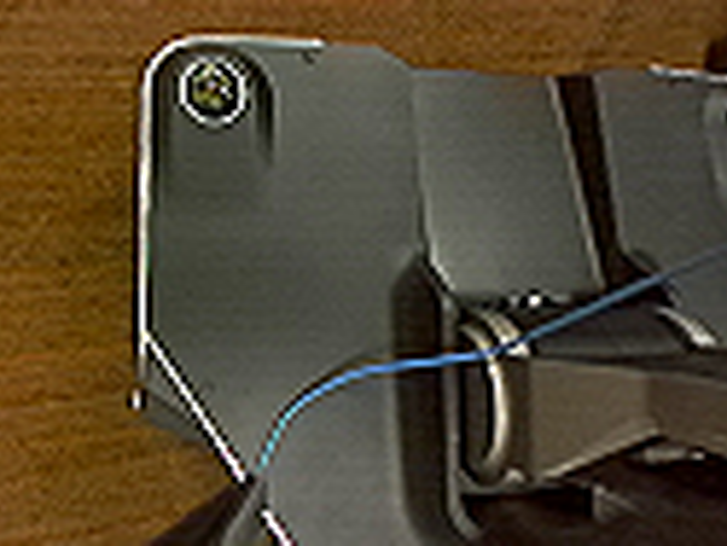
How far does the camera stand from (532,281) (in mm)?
497

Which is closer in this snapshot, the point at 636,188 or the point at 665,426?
the point at 665,426

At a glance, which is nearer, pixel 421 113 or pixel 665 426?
pixel 665 426

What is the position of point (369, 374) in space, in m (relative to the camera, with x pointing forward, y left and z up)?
(0.402, -0.004, -0.077)

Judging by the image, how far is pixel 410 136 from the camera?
0.46m

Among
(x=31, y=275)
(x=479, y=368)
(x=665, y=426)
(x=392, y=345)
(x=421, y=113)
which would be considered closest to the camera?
(x=665, y=426)

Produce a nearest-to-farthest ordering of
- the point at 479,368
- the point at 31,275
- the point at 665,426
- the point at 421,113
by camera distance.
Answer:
the point at 665,426
the point at 479,368
the point at 421,113
the point at 31,275

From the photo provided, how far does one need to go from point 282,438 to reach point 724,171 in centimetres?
50.1

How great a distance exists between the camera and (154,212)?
39.6 cm

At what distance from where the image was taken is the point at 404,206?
1.460 ft

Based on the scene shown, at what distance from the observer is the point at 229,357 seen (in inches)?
15.35

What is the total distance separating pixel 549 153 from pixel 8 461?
0.70m

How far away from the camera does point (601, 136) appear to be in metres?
0.51

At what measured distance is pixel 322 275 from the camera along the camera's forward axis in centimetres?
41.7

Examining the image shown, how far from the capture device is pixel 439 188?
49.4cm

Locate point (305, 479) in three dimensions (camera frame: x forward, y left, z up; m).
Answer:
(0.383, 0.043, -0.151)

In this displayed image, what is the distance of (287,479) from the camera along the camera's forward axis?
14.97 inches

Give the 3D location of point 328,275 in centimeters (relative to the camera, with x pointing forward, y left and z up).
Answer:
(41.8, 2.8, -0.2)

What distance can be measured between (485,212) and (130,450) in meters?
0.51

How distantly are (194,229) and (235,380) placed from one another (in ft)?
0.39

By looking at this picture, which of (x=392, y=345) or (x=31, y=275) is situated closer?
(x=392, y=345)

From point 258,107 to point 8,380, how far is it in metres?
0.47

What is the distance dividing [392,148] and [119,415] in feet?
1.55
